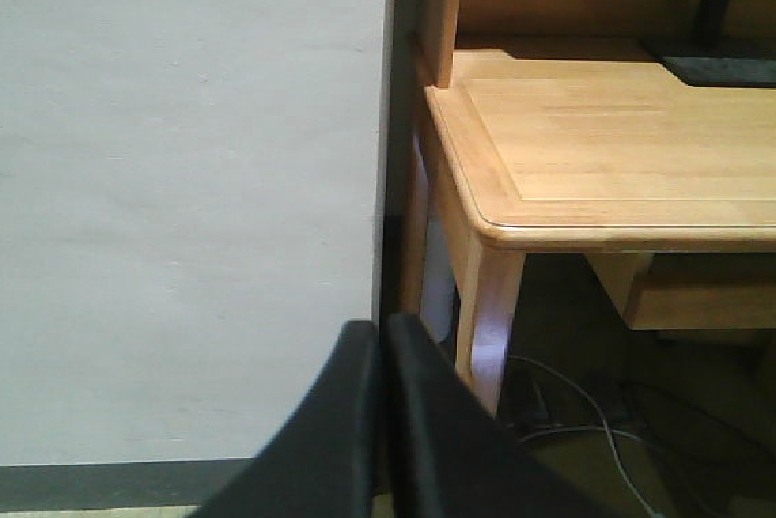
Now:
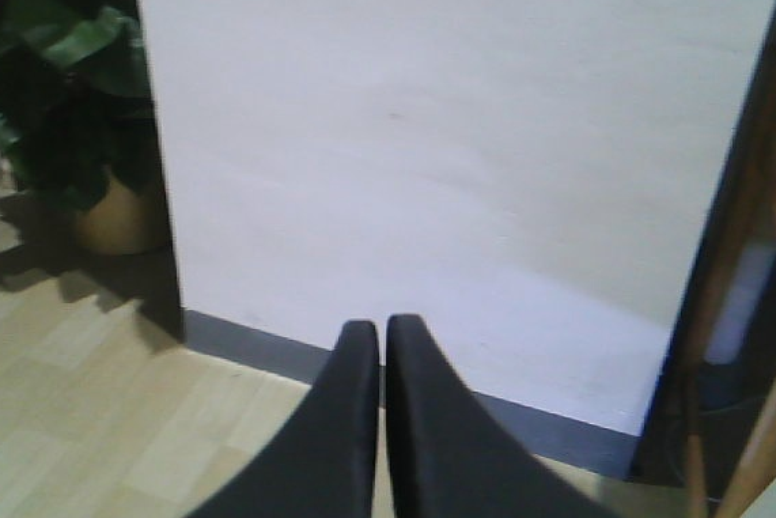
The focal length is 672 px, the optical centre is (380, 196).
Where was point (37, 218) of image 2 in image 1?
out of view
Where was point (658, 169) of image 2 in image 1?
[316, 184]
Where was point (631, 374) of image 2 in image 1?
hidden
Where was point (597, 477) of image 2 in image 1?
hidden
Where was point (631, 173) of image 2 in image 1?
[289, 193]
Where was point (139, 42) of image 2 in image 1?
out of view
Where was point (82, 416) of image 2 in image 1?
out of view
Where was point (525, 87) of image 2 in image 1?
[144, 117]
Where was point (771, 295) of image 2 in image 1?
hidden
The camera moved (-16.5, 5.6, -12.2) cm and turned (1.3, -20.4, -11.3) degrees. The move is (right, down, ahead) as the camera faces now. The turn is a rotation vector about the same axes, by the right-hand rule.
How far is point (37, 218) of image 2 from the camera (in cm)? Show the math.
Match in image 1: out of view, so can't triangulate
Estimated depth ≈ 189.3 cm
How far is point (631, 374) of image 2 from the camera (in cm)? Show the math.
Match in image 1: hidden, so can't triangulate
Estimated depth ≈ 111.9 cm
